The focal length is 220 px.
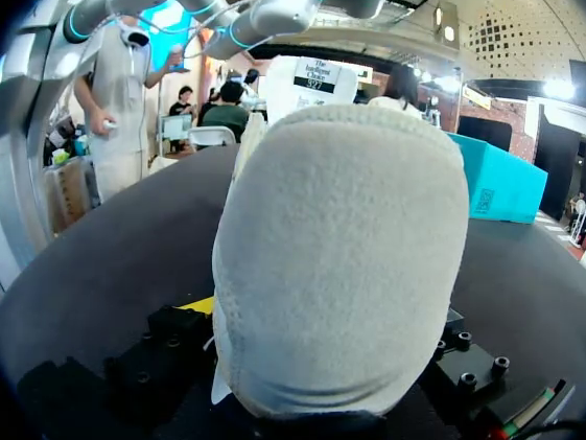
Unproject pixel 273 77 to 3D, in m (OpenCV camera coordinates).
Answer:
(-0.018, -0.115, 0.152)

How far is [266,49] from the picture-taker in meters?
4.93

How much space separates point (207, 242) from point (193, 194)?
0.15 m

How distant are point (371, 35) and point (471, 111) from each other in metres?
3.42

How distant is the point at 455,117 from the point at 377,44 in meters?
2.93

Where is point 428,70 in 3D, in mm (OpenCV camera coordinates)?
(3595, -4055, 4067)

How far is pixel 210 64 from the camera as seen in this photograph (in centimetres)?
354.7

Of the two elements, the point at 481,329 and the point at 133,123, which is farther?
the point at 133,123

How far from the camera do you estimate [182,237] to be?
21.5cm

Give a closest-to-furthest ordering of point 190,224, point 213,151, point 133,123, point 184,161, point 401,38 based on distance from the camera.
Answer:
point 190,224 → point 184,161 → point 213,151 → point 133,123 → point 401,38

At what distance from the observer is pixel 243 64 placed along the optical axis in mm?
4428

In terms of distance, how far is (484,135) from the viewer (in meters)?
3.38

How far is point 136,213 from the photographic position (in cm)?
25.5

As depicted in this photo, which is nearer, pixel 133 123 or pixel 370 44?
pixel 133 123

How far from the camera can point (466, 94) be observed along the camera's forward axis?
144.10 inches

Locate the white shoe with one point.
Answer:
(334, 262)

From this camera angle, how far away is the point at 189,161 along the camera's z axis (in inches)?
21.11

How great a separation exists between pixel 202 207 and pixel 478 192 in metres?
0.45
